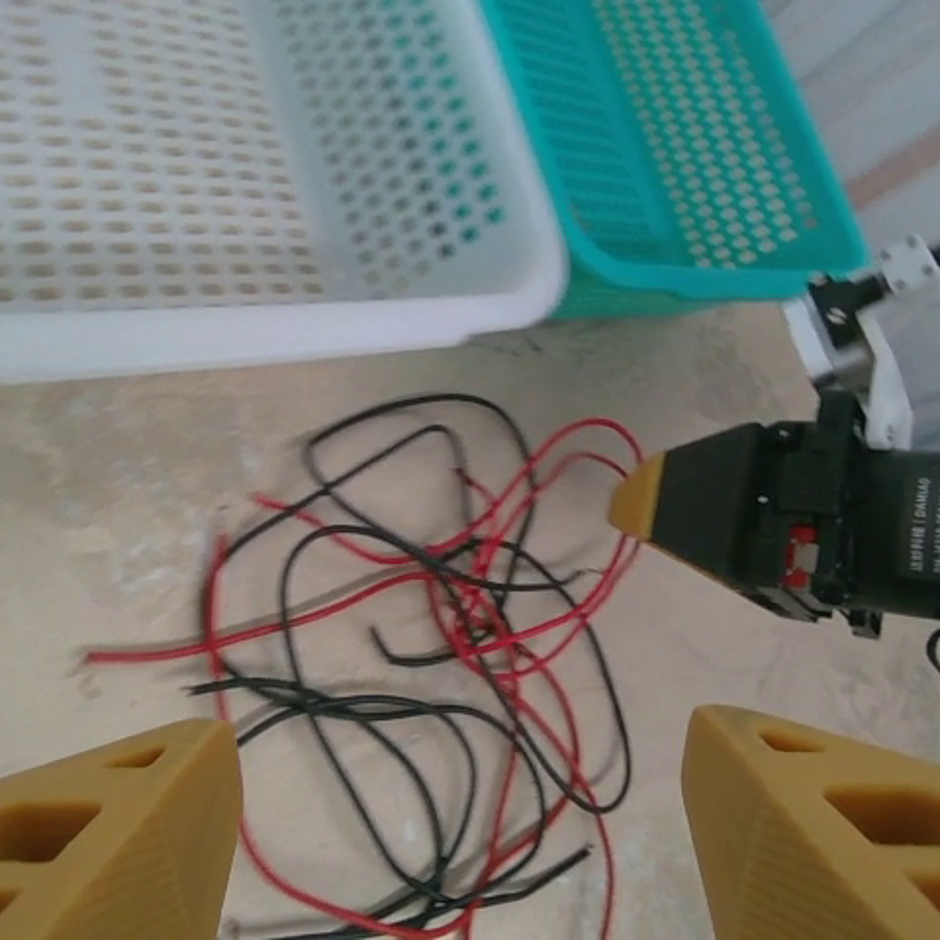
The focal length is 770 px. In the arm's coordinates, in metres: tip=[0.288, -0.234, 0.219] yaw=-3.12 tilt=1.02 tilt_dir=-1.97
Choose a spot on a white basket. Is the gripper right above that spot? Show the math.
White basket: at (85, 187)
Where the gripper would land: (112, 784)
Offset right in the image ≈ -0.053 m
Offset up in the image ≈ 0.218 m
Image right, in the arm's axes = (cos(yaw), sin(yaw)) = (cos(-3.12), sin(-3.12)) = (-1.000, -0.022)
Image up, in the arm's axes = (-sin(yaw), cos(yaw)) = (0.022, -1.000)
Move = offset right × image right + offset up × image up = -0.053 × (-1.000, -0.022) + 0.218 × (0.022, -1.000) = (0.058, -0.217) m
New position = tip + move = (0.288, -0.234) + (0.058, -0.217) = (0.346, -0.451) m
Distance to move = √(0.058² + (-0.217)²) = 0.225 m
Lined up (within 0.02 m)? 0.225 ≥ 0.02, so no
